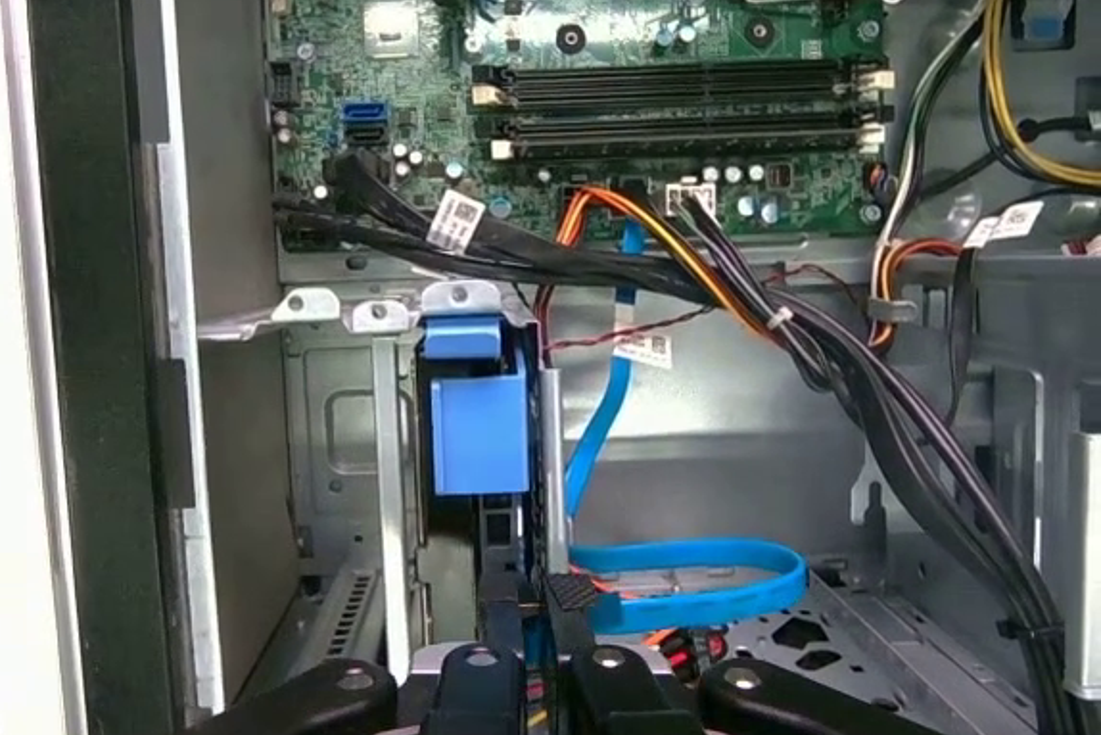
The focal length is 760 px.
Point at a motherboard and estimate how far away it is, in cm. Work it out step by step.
Location: (511, 27)
Edges: (267, 42), (883, 42)
Size in the image = 883 − 267 = 616 px
Actual size ≈ 24.5 cm
Distance from the camera = focal length × actual size ÷ size in the image = 760 × 24.5 ÷ 616 = 30.2 cm
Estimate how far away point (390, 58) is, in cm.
30.1
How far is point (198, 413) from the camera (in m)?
0.160
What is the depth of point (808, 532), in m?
0.333
